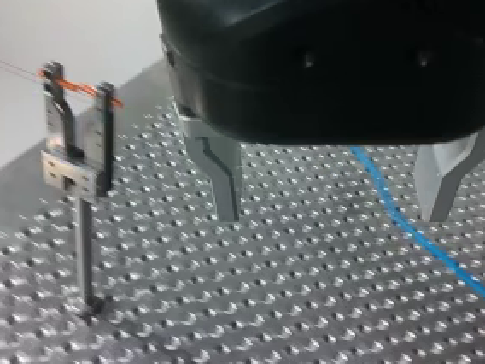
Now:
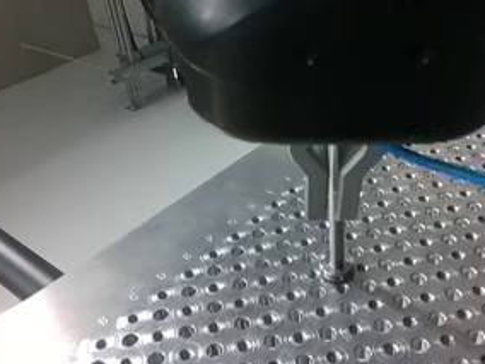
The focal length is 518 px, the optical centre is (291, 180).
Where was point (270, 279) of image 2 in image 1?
[19, 317]
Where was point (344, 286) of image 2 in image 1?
[91, 319]
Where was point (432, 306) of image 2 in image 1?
[169, 332]
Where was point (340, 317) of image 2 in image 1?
[86, 350]
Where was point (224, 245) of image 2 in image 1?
out of view
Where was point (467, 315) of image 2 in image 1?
[196, 337]
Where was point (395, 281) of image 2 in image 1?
[141, 309]
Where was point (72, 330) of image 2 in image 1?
out of view
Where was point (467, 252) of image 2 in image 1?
[204, 276]
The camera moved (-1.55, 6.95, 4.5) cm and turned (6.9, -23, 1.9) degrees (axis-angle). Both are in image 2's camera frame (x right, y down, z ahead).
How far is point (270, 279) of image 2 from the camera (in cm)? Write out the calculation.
In image 1: (19, 317)
Lens distortion: small
Corrected for the turn = (19, 317) rotated by (-6.9, 23, -1.9) degrees = (248, 372)
Disparity in y = 372 − 279 = 93 px
Pixels from centre = 372 − 180 = 192 px
Depth = (focal length × move down − pixels from centre × move ahead) ÷ disparity = (518 × 6.95 − 192 × 4.5) ÷ 93 = (3600.1 − 864) ÷ 93 = 2736.1 ÷ 93 = 29.4 cm
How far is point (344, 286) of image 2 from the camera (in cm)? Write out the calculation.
In image 1: (91, 319)
Lens distortion: small
Corrected for the turn = (91, 319) rotated by (-6.9, 23, -1.9) degrees = (310, 380)
Disparity in y = 380 − 286 = 94 px
Pixels from centre = 380 − 180 = 200 px
Depth = (focal length × move down − pixels from centre × move ahead) ÷ disparity = (518 × 6.95 − 200 × 4.5) ÷ 94 = (3600.1 − 900) ÷ 94 = 2700.1 ÷ 94 = 28.7 cm
